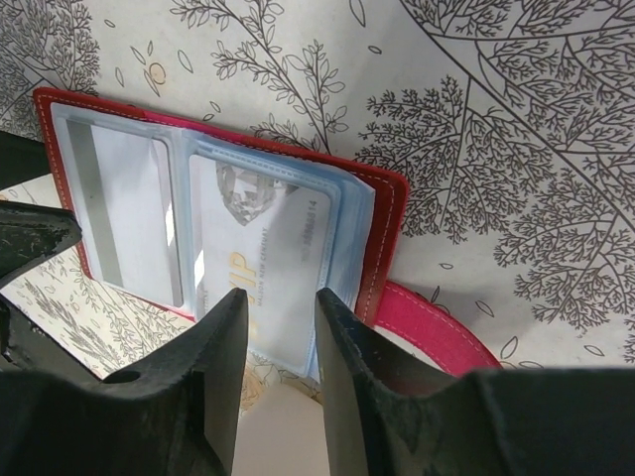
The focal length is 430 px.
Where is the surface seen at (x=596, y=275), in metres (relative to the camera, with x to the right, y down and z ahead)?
(0.078, 0.011, 0.126)

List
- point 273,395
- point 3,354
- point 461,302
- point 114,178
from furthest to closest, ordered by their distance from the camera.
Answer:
point 3,354 → point 273,395 → point 114,178 → point 461,302

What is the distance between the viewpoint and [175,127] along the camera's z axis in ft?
0.51

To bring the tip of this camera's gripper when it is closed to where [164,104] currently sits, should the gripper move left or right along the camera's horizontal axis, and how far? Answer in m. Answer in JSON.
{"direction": "left", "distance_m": 0.044}

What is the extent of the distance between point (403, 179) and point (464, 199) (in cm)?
1.9

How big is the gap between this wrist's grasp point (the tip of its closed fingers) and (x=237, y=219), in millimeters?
32

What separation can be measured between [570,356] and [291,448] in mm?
111

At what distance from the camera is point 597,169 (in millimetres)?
113

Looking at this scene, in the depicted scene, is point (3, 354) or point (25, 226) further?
point (3, 354)

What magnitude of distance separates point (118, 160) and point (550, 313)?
0.538 ft

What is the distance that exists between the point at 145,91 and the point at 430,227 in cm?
11.4

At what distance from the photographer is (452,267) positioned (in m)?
0.14

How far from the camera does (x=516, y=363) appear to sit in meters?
0.15

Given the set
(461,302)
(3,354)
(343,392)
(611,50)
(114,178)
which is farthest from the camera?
(3,354)

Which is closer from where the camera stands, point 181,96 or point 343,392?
point 343,392

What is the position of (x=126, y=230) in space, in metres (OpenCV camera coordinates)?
(-0.085, -0.003, 0.185)

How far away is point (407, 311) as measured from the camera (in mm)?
152

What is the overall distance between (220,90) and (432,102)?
69 millimetres

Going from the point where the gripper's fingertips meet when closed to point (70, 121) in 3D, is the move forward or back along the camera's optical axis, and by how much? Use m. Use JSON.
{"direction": "forward", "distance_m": 0.019}

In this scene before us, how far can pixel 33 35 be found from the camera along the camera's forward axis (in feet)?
0.54

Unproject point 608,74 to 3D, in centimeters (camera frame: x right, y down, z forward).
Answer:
(6.6, -3.7, 10.3)

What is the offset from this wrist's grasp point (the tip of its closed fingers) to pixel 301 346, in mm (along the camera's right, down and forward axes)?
(6, 24, 26)

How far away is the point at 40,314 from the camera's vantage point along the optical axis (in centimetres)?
29.0

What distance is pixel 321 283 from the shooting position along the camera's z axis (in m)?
0.15

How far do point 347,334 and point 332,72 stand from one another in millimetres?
76

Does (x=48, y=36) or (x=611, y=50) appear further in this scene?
(x=48, y=36)

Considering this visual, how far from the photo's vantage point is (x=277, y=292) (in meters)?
0.17
